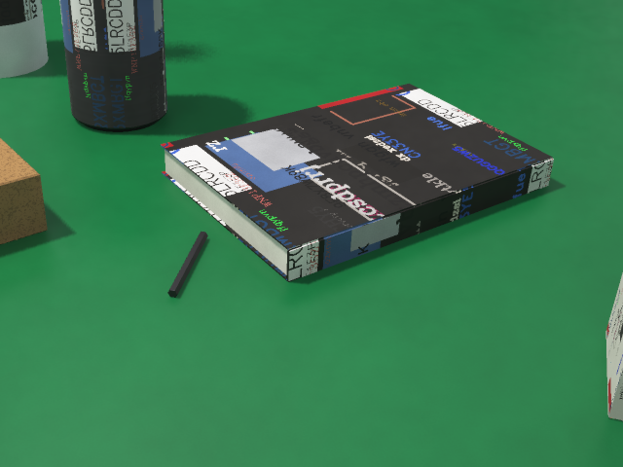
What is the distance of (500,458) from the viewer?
0.359m

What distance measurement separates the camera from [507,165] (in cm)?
54.2

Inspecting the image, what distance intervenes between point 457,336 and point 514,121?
272mm

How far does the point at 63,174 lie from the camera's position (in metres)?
0.547

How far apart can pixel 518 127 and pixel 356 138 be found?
0.145 m

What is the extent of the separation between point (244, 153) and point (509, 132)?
20.8cm

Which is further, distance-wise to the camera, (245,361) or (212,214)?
(212,214)

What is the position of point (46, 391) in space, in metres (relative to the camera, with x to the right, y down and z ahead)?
(-0.114, 0.068, 0.382)

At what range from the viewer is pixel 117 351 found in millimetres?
406

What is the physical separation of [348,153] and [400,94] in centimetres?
10.6

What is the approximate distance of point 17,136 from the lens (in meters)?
0.588

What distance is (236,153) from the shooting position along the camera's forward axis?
53.8 cm

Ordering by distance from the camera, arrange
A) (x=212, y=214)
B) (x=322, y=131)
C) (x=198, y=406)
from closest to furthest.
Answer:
(x=198, y=406) < (x=212, y=214) < (x=322, y=131)

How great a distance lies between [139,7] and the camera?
1.836ft

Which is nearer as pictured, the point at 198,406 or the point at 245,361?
the point at 198,406

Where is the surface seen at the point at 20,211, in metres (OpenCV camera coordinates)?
(-0.156, -0.012, 0.475)

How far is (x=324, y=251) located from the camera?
465mm

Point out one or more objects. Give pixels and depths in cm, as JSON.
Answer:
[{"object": "book", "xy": [351, 175], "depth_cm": 52.1}]
